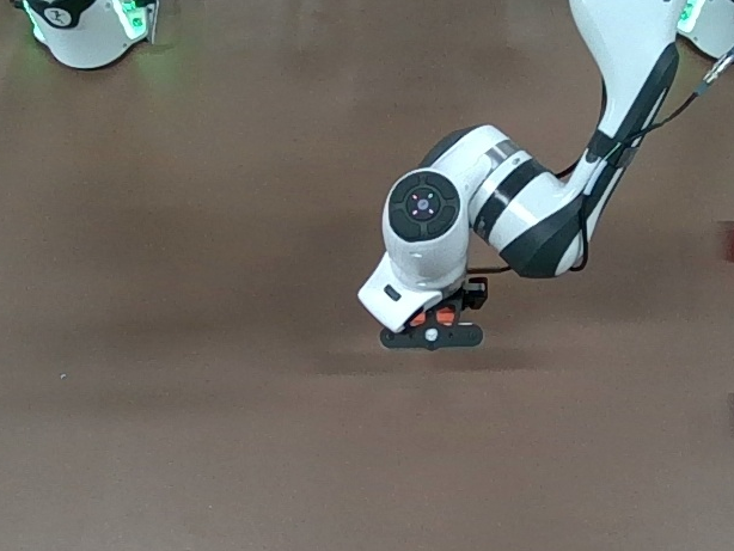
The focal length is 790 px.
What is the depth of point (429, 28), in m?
1.300
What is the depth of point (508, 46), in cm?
128.8
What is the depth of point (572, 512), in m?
1.032
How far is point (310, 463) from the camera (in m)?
1.062
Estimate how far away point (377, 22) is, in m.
1.310
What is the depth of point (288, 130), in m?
1.244
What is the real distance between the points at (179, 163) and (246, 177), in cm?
11.0
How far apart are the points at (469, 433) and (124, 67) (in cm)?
81.5
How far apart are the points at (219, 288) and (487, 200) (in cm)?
52.3
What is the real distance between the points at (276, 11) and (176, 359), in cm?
62.2
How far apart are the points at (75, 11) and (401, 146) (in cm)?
52.9
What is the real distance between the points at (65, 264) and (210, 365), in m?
0.279
